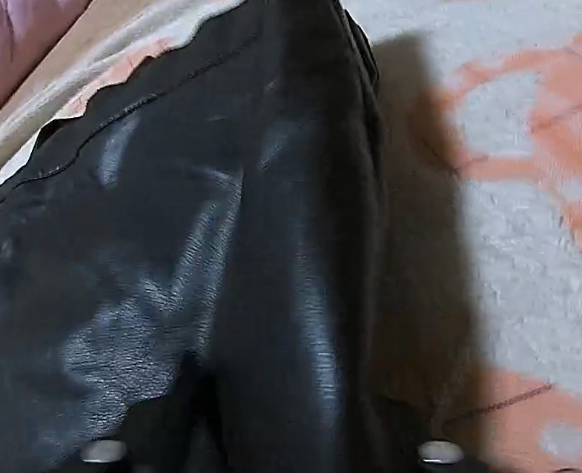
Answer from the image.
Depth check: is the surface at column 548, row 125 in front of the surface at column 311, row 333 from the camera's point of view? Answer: No
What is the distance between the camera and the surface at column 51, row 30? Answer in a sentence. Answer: The picture puts the surface at column 51, row 30 at a depth of 92.5 centimeters.
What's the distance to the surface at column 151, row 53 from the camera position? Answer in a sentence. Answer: The surface at column 151, row 53 is at a depth of 39.2 centimeters.
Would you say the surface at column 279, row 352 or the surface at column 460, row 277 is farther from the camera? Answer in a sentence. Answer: Given the surface at column 279, row 352 and the surface at column 460, row 277, the farther one from the lens is the surface at column 460, row 277.
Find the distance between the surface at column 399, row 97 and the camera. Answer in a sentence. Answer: The surface at column 399, row 97 sits 18.0 centimeters from the camera.
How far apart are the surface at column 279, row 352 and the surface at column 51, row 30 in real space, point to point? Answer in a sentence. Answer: The 3D distance between the surface at column 279, row 352 and the surface at column 51, row 30 comes to 114.4 centimeters.
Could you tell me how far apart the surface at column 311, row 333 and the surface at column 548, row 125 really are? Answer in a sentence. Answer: Measured point to point, the surface at column 311, row 333 and the surface at column 548, row 125 are 10.7 centimeters apart.
